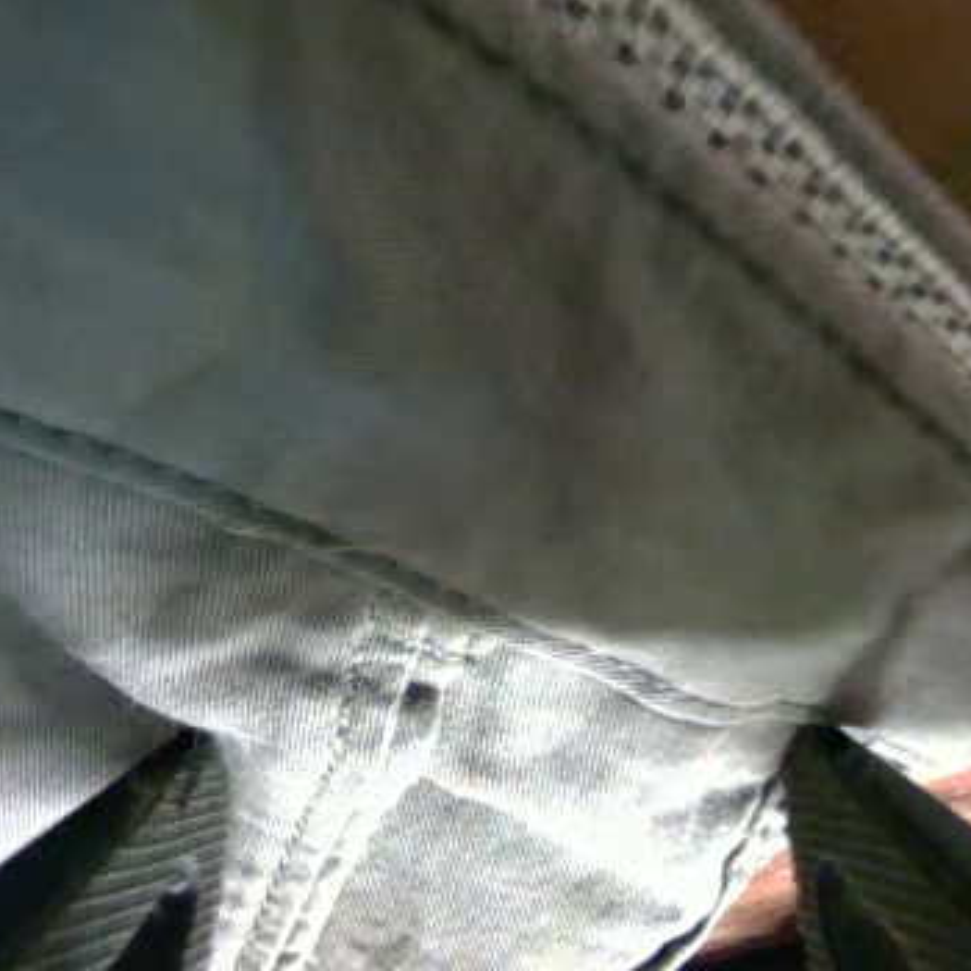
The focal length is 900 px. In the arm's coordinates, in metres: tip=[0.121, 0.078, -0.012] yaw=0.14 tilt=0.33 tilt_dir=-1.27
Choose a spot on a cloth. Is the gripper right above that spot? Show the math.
Cloth: at (345, 370)
Spot straight below the gripper: (497, 798)
Gap right in the image: about -0.009 m
Gap up in the image: about 0.058 m
Image right, in the arm's axes = (cos(yaw), sin(yaw)) = (cos(0.14), sin(0.14)) = (0.990, 0.140)
Image up, in the arm's axes = (-sin(yaw), cos(yaw)) = (-0.140, 0.990)
Move = gap right * image right + gap up * image up = -0.009 * (0.990, 0.140) + 0.058 * (-0.140, 0.990) = (-0.017, 0.056) m
Goal = tip + move = (0.121, 0.078) + (-0.017, 0.056) = (0.104, 0.134) m
Length of the move = sqrt((-0.017)^2 + 0.056^2) = 0.059 m
Lined up (within 0.02 m)? 0.059 >= 0.02, so no
